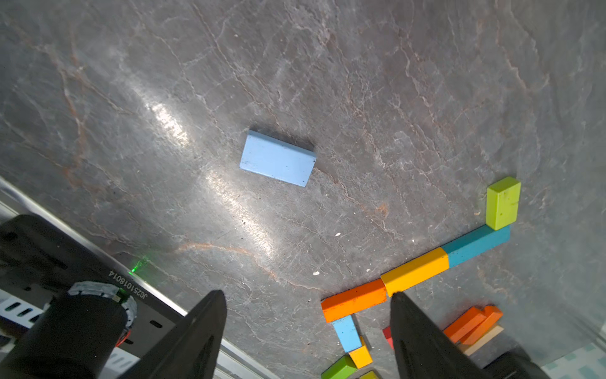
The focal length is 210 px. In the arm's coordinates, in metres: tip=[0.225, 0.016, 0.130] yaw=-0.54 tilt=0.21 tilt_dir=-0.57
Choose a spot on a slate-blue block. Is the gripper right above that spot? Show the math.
Slate-blue block: pixel (272, 158)
Where the gripper would land: (278, 180)
Offset right in the picture: about -0.005 m
Offset up in the picture: about 0.025 m
Picture right, in the arm's axes = (cos(yaw), sin(yaw)) = (cos(-0.54), sin(-0.54)) = (0.858, -0.514)
Picture up, in the arm's axes = (-sin(yaw), cos(yaw)) = (0.514, 0.858)
Move = offset right * picture right + offset up * picture up = -0.005 * (0.858, -0.514) + 0.025 * (0.514, 0.858) = (0.009, 0.024) m
Target = tip + move = (0.225, 0.016) + (0.009, 0.024) = (0.234, 0.040) m
Length of the move = sqrt(0.009^2 + 0.024^2) = 0.026 m
Lined up (within 0.02 m)? 0.026 >= 0.02, so no
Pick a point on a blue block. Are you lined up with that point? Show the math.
Blue block: pixel (344, 325)
Where the gripper would land: (278, 180)
Offset right in the picture: about 0.078 m
Offset up in the picture: about -0.216 m
Picture right, in the arm's axes = (cos(yaw), sin(yaw)) = (cos(-0.54), sin(-0.54)) = (0.858, -0.514)
Picture up, in the arm's axes = (-sin(yaw), cos(yaw)) = (0.514, 0.858)
Move = offset right * picture right + offset up * picture up = 0.078 * (0.858, -0.514) + (-0.216) * (0.514, 0.858) = (-0.044, -0.225) m
Target = tip + move = (0.225, 0.016) + (-0.044, -0.225) = (0.181, -0.209) m
Length of the move = sqrt((-0.044)^2 + (-0.225)^2) = 0.229 m
Lined up (within 0.02 m)? 0.229 >= 0.02, so no
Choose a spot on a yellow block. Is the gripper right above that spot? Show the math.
Yellow block: pixel (426, 266)
Where the gripper would land: (278, 180)
Offset right in the picture: about 0.183 m
Offset up in the picture: about -0.128 m
Picture right, in the arm's axes = (cos(yaw), sin(yaw)) = (cos(-0.54), sin(-0.54)) = (0.858, -0.514)
Picture up, in the arm's axes = (-sin(yaw), cos(yaw)) = (0.514, 0.858)
Move = offset right * picture right + offset up * picture up = 0.183 * (0.858, -0.514) + (-0.128) * (0.514, 0.858) = (0.091, -0.204) m
Target = tip + move = (0.225, 0.016) + (0.091, -0.204) = (0.316, -0.188) m
Length of the move = sqrt(0.091^2 + (-0.204)^2) = 0.223 m
Lined up (within 0.02 m)? 0.223 >= 0.02, so no
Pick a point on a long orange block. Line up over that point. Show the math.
Long orange block: pixel (360, 297)
Where the gripper would land: (278, 180)
Offset right in the picture: about 0.097 m
Offset up in the picture: about -0.166 m
Picture right, in the arm's axes = (cos(yaw), sin(yaw)) = (cos(-0.54), sin(-0.54)) = (0.858, -0.514)
Picture up, in the arm's axes = (-sin(yaw), cos(yaw)) = (0.514, 0.858)
Move = offset right * picture right + offset up * picture up = 0.097 * (0.858, -0.514) + (-0.166) * (0.514, 0.858) = (-0.002, -0.192) m
Target = tip + move = (0.225, 0.016) + (-0.002, -0.192) = (0.223, -0.176) m
Length of the move = sqrt((-0.002)^2 + (-0.192)^2) = 0.192 m
Lined up before moving (within 0.02 m)? 0.192 >= 0.02, so no
